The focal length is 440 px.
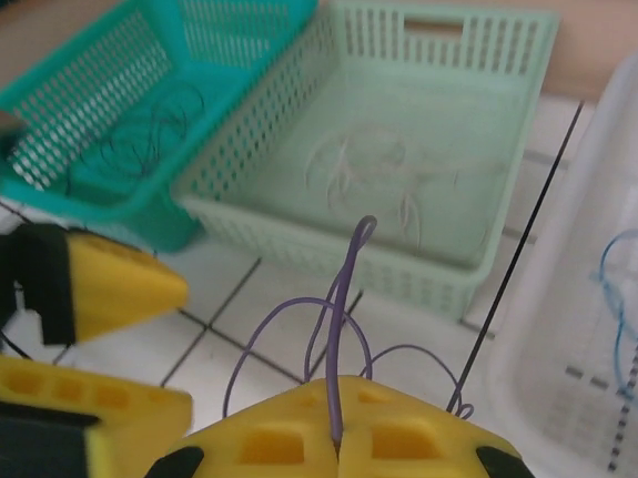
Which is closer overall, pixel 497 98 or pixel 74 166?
pixel 497 98

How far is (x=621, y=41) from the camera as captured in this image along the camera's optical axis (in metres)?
0.433

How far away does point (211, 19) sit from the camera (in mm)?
559

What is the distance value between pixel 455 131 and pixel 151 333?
1.176 feet

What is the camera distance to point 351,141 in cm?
47.9

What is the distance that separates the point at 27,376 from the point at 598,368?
1.086ft

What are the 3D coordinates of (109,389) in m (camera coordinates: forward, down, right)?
(0.136, 0.047, -0.065)

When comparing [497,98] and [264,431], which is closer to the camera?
[264,431]

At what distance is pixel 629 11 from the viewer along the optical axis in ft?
1.353

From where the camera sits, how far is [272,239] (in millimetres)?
350

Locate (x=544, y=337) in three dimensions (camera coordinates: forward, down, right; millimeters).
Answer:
(320, 73, 167)

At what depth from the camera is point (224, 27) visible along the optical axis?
0.558 m

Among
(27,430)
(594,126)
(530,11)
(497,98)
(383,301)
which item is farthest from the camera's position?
(497,98)

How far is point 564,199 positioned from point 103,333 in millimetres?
276

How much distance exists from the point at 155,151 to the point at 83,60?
0.134 m

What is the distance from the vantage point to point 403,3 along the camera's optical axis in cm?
48.4

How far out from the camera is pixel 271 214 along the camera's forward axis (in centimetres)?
43.3
